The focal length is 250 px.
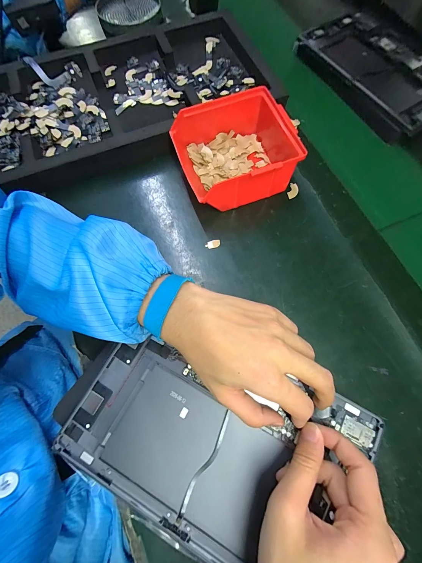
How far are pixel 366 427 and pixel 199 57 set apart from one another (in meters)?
0.53

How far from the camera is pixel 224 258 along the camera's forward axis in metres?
0.30

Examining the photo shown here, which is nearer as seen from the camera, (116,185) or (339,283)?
(339,283)

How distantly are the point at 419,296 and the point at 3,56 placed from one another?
67.6 centimetres

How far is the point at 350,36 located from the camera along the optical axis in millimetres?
409

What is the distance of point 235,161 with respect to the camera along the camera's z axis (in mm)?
339

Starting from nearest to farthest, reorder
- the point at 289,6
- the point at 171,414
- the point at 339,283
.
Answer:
the point at 171,414 < the point at 339,283 < the point at 289,6

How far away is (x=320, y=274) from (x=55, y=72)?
0.49m

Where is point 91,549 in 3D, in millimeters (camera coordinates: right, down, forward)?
(-157, 349, 325)

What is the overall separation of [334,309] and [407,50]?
463mm

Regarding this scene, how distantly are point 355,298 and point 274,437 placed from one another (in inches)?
6.95

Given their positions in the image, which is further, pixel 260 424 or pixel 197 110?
pixel 197 110

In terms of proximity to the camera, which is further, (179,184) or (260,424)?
(179,184)

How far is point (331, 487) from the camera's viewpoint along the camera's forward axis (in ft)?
0.64

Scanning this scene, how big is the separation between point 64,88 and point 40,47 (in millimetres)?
94

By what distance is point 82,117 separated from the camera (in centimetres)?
35.5

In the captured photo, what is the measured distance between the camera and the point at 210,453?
224 millimetres

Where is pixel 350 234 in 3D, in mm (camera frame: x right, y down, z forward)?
(179, -60, 313)

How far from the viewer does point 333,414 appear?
23.3 centimetres

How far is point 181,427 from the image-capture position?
0.758 feet

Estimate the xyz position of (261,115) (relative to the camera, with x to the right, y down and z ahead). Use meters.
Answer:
(0.068, -0.225, 0.329)

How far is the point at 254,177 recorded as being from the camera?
0.27 meters

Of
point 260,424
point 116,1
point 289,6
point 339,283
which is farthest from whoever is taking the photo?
point 289,6
